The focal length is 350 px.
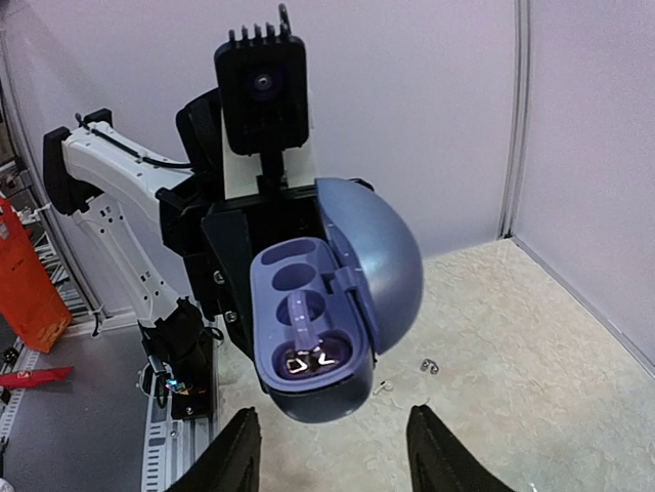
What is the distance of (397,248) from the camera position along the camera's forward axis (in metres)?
0.079

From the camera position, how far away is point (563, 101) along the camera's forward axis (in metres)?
0.552

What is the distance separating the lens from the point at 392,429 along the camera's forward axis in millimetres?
437

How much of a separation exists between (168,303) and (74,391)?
1.083 ft

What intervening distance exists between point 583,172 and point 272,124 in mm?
675

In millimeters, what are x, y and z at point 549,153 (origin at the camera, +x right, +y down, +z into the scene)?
(476, -198, 635)

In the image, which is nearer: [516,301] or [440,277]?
[516,301]

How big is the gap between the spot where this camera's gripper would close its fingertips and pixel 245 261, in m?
0.066

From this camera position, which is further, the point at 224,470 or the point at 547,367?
the point at 547,367

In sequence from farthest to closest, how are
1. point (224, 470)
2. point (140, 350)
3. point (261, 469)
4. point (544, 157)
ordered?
1. point (544, 157)
2. point (140, 350)
3. point (261, 469)
4. point (224, 470)

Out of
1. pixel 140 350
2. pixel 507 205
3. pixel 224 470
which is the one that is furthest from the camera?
pixel 507 205

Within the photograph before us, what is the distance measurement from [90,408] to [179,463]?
0.225m

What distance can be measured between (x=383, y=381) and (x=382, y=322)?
18.93 inches

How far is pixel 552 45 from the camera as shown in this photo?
1.722ft

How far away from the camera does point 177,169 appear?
0.303 m

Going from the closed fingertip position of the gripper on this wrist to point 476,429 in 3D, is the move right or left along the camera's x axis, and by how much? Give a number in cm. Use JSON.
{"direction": "right", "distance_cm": 20.5}

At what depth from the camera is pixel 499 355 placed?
516mm

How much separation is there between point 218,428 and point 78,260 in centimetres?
46.8

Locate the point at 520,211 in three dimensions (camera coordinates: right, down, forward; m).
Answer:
(0.479, -0.083, 0.783)

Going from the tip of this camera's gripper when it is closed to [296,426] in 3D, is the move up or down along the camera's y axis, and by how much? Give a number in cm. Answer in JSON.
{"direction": "down", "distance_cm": 20.9}

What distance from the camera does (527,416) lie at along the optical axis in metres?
0.411

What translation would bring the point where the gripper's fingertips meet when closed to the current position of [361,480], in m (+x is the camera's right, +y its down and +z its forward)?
(0.041, 0.249, 0.285)

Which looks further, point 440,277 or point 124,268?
point 440,277

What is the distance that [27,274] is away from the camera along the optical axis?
1.781 feet

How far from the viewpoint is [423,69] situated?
59.2cm

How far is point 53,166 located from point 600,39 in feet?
2.792

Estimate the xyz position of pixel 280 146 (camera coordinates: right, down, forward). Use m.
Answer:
(-0.020, -0.042, 0.143)
